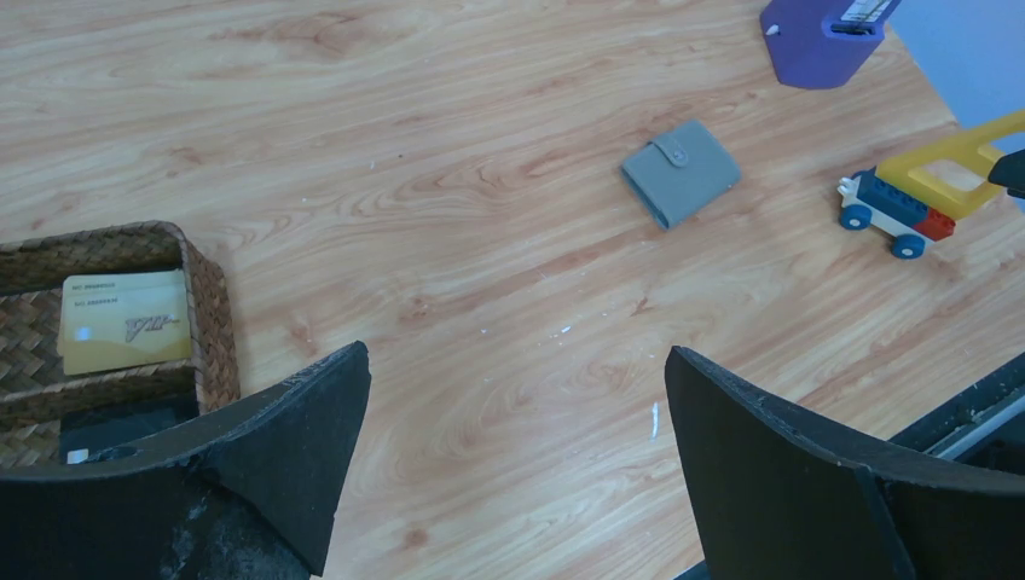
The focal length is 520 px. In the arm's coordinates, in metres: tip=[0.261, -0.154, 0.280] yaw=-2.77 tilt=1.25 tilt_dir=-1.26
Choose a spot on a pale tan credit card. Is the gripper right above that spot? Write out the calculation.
Pale tan credit card: at (126, 326)
Where the gripper would land: (453, 438)
Error right in the image ~ -0.226 m
Error up in the image ~ 0.064 m
Image right, in the arm's axes = (cos(yaw), sin(yaw)) = (cos(-2.77), sin(-2.77)) = (-0.932, -0.363)
Image up, in the arm's axes = (-sin(yaw), cos(yaw)) = (0.363, -0.932)
Move = error right * image right + error up * image up = -0.226 * (-0.932, -0.363) + 0.064 * (0.363, -0.932) = (0.234, 0.022) m
Goal = tip + move = (0.261, -0.154) + (0.234, 0.022) = (0.495, -0.132) m
Distance to move = sqrt(0.234**2 + 0.022**2) = 0.235 m
Lined up (within 0.02 m)? 0.235 >= 0.02, so no
